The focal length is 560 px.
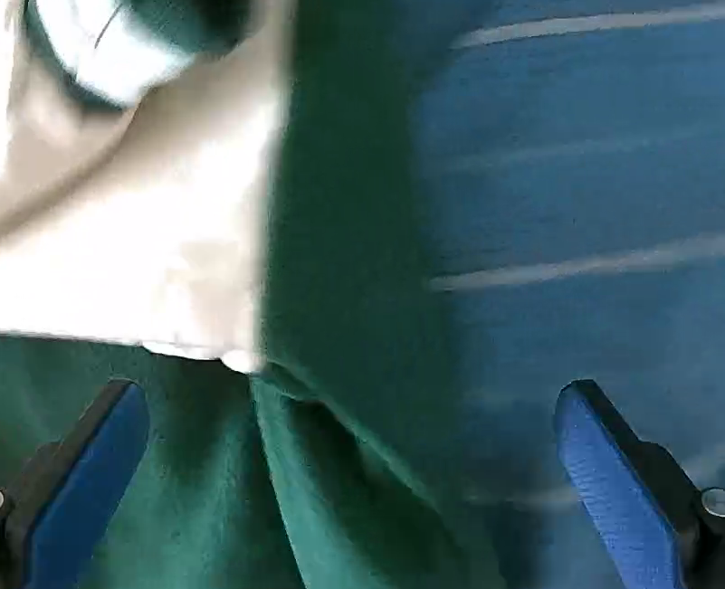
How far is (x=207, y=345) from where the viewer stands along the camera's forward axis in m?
0.123

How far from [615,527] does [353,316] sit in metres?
0.070

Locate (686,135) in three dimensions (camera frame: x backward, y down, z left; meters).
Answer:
(-0.114, -0.035, -0.077)

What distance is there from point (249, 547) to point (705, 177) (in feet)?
0.497

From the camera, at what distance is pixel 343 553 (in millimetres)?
126

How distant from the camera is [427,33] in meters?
0.121

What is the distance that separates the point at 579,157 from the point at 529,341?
0.144 feet

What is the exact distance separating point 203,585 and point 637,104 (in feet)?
0.570

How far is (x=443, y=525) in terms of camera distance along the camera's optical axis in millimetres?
133

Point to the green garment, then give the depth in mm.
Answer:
(207,567), 148 mm

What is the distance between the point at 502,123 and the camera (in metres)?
0.122

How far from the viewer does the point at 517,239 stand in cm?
12.6

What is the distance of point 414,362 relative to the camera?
129 mm

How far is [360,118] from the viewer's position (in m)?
0.123

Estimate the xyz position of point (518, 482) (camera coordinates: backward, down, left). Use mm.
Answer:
(-134, 48, -39)
